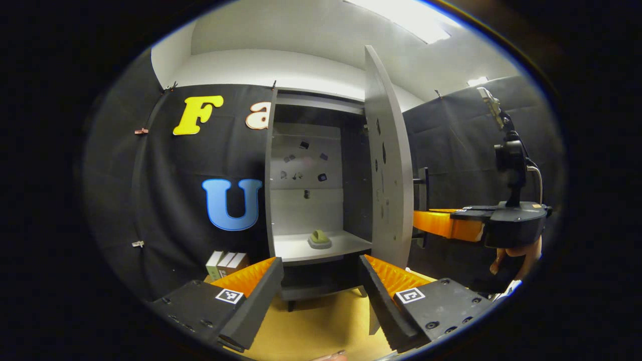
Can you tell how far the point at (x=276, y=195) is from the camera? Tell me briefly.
Relative to the camera, the point at (x=276, y=195) sits at a depth of 0.78m.
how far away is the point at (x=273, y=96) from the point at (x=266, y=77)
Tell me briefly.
The 3D distance between the point at (x=266, y=77) and the point at (x=273, y=96) comes to 0.95m.
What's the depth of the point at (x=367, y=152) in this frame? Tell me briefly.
In this image, the depth of the point at (x=367, y=152) is roughly 0.64m.
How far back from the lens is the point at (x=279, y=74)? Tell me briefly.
The camera sees the point at (x=279, y=74) at a depth of 1.14m.
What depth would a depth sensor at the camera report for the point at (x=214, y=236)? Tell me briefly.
From the lens, the point at (x=214, y=236) is about 0.76m away.
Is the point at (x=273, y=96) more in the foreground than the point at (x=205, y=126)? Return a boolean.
True
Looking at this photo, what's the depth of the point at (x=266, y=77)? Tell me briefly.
The distance from the camera to the point at (x=266, y=77) is 1.09m.
